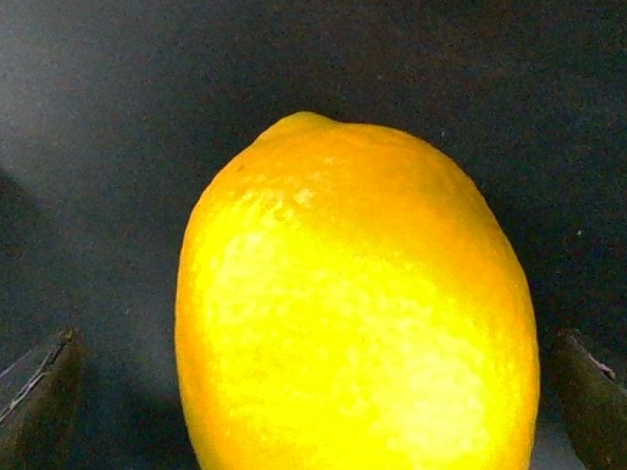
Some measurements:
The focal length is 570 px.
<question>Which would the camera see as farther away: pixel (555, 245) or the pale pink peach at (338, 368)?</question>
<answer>can't see any pale pink peach</answer>
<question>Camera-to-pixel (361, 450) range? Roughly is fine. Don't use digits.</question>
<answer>eight centimetres</answer>
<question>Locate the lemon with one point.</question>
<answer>(358, 338)</answer>
